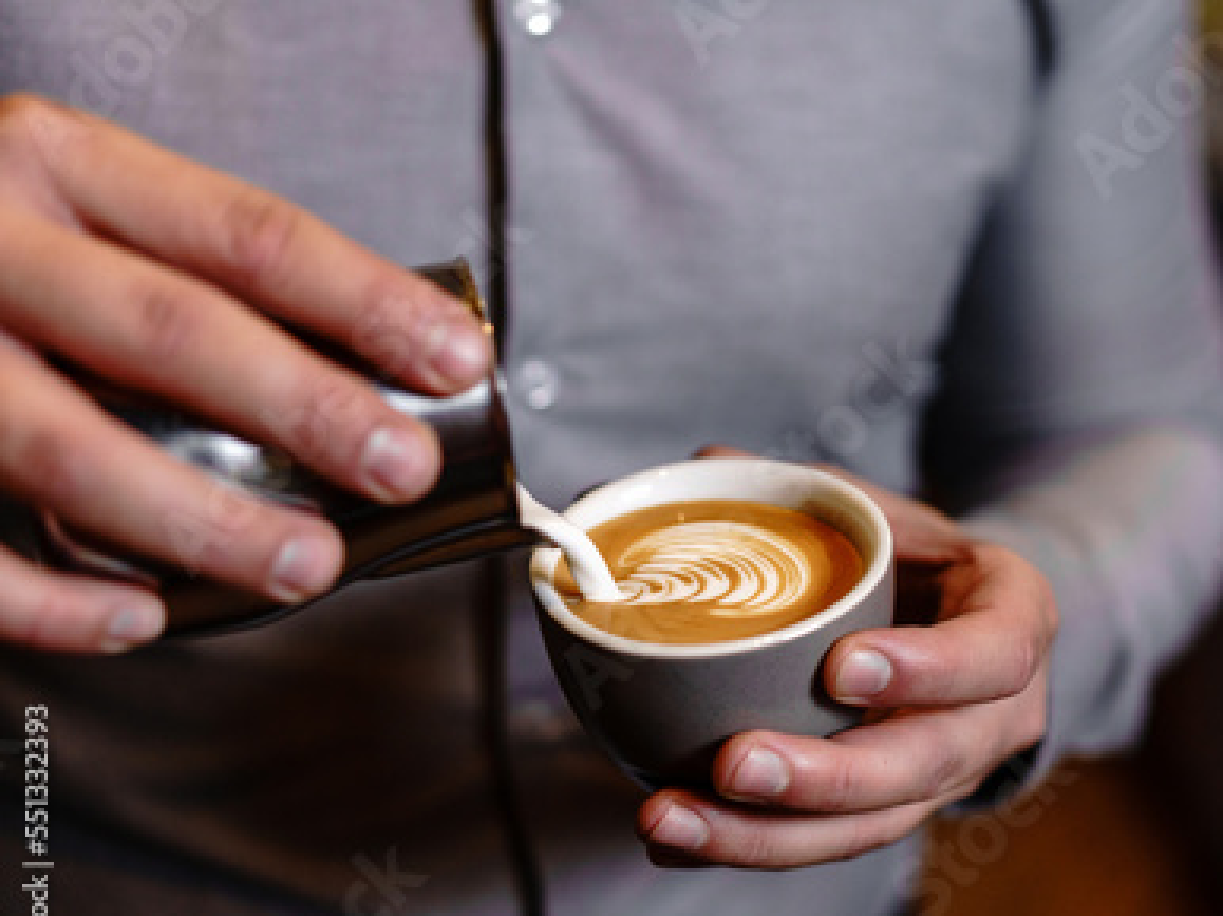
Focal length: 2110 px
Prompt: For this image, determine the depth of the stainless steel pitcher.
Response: Around 0.455m.

